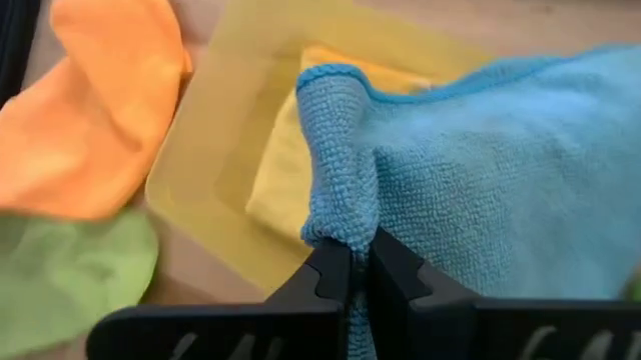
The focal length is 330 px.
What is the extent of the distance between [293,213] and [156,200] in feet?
0.53

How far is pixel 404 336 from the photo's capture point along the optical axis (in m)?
0.06

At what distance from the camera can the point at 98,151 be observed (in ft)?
1.09

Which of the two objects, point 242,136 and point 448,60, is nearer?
point 448,60

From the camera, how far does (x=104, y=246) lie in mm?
327

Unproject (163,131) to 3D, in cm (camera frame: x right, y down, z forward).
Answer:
(-16.1, -5.0, 32.3)

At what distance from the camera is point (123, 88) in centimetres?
32.1

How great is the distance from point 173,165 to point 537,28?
32.4 centimetres

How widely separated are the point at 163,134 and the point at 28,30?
0.25 meters

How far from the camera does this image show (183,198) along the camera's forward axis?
0.31m

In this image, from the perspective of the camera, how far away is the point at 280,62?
0.922 feet

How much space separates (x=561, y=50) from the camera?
220mm

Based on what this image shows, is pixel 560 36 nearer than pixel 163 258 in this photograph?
Yes

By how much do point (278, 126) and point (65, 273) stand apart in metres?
0.29

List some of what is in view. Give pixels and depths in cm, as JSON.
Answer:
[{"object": "yellow towel", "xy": [285, 159], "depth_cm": 25.3}]

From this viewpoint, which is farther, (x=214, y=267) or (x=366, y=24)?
(x=214, y=267)

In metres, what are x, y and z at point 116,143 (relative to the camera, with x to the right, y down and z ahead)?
(-0.211, -0.038, 0.326)

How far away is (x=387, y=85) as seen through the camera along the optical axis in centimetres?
23.4
